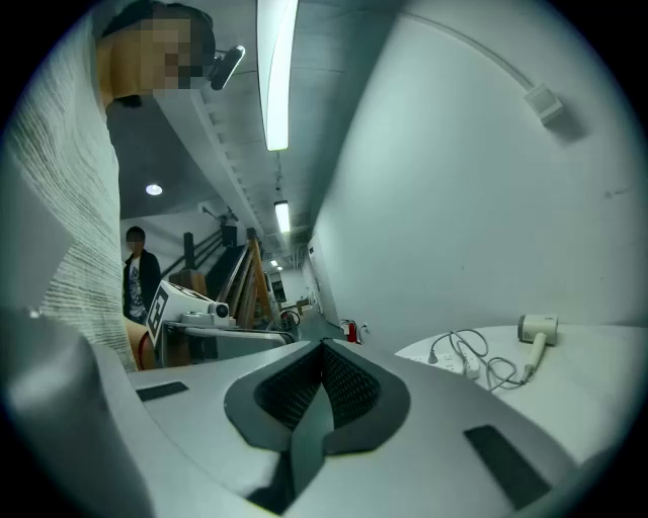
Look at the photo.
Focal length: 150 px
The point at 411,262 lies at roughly 799 millimetres from the camera.
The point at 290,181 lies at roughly 2051 millimetres from the camera.
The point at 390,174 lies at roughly 786 millimetres from the camera.
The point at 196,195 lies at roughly 2293 millimetres from the camera.
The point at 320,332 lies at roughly 2821 millimetres from the camera.
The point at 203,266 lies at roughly 2707 millimetres from the camera.
